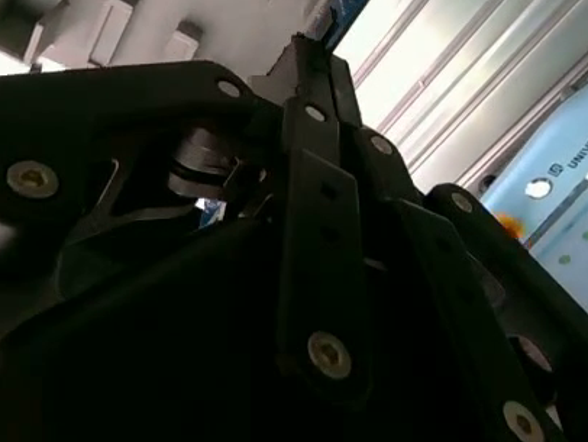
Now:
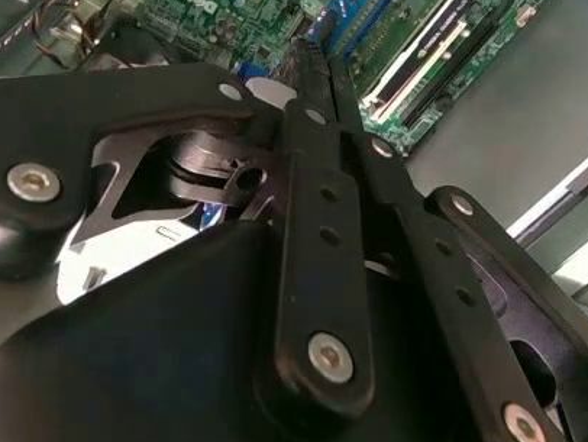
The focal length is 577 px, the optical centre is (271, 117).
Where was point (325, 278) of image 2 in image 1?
on the gripper
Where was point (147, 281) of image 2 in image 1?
on the gripper
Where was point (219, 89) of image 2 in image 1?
on the gripper
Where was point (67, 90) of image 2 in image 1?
on the gripper
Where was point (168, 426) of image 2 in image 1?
on the gripper
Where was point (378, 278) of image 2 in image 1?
on the gripper
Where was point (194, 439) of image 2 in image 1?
on the gripper
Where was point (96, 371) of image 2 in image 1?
on the gripper
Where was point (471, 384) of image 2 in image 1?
on the gripper
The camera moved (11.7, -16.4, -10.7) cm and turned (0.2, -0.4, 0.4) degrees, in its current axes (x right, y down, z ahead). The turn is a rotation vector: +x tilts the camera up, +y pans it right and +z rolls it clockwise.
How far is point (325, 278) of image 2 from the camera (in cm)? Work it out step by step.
Same point in image 1: it moves with the camera, so can't triangulate
Depth by eye ≈ 7.7 cm
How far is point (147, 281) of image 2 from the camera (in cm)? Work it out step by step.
Same point in image 1: it moves with the camera, so can't triangulate
Depth by eye ≈ 7.3 cm
